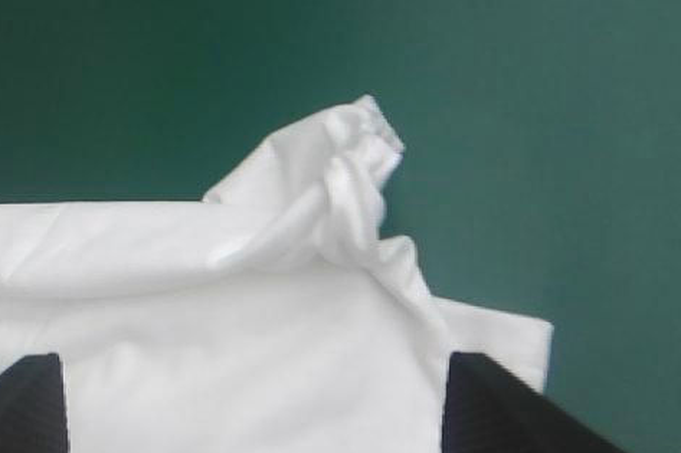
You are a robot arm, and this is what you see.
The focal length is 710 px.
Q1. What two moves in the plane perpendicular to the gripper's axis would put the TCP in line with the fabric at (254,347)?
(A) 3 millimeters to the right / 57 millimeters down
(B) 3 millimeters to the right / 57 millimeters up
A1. A

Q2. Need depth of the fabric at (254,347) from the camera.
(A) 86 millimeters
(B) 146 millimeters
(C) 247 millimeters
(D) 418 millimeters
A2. C

